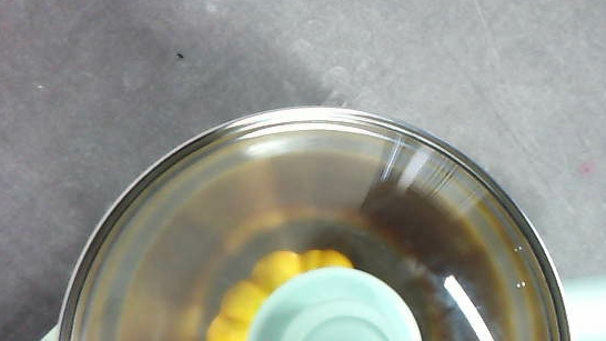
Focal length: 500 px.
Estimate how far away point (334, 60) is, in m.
0.332
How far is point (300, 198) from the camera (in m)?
0.171
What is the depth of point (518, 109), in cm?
33.8
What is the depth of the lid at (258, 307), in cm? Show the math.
Actual size ~ 15.5 cm
Opposite edges: (63, 307), (562, 307)
Size in pixels = 562 - 63 = 499 px
Distance = focal length * actual size / size in pixels = 500 * 15.5 / 499 = 15.5 cm
